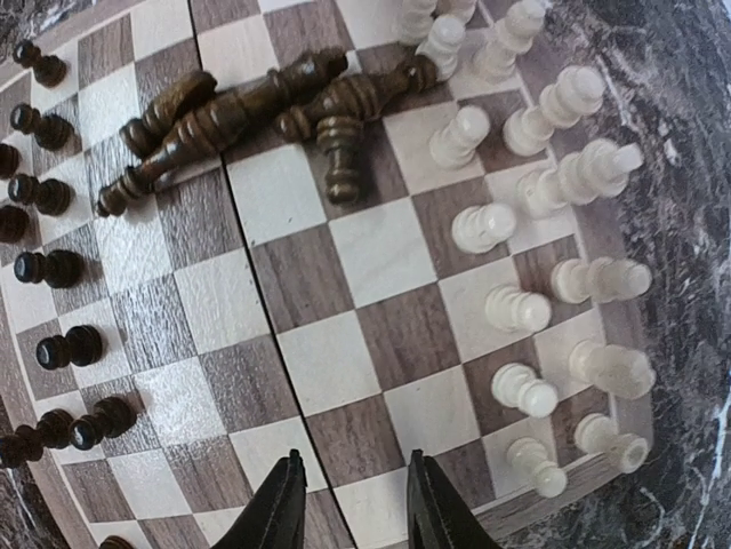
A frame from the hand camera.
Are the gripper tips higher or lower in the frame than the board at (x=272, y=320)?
Lower
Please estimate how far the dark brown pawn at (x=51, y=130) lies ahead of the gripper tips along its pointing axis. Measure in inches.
2.8 inches
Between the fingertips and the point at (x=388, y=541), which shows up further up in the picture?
The fingertips
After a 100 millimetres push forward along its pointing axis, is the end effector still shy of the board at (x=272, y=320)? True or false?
False
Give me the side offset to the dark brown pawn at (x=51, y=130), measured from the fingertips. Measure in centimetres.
Left: 12.4 centimetres
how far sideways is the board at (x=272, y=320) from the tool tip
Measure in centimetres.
Left: 2.9 centimetres
